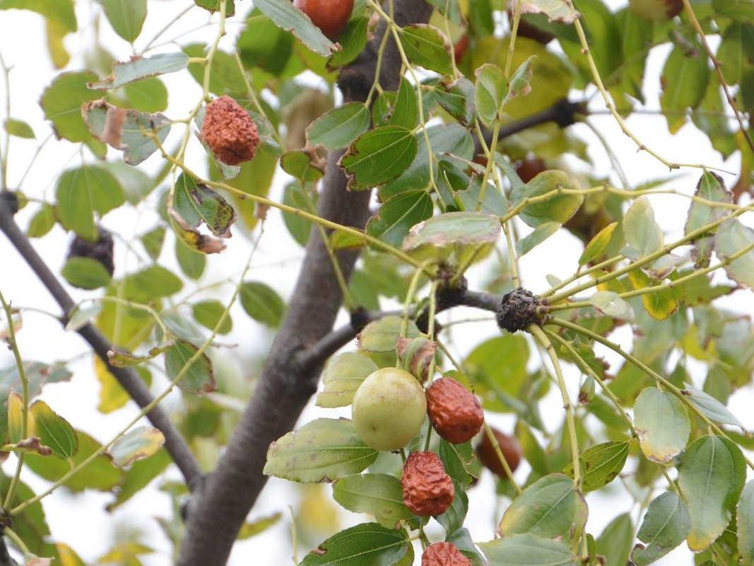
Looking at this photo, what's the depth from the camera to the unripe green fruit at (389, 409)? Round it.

Around 16 inches.

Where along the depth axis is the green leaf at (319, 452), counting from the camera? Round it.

Approximately 17 inches.

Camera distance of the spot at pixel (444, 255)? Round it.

The depth is 20 inches.

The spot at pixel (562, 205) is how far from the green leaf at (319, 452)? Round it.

About 5 inches, straight-line.

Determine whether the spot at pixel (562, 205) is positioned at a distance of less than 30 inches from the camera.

yes

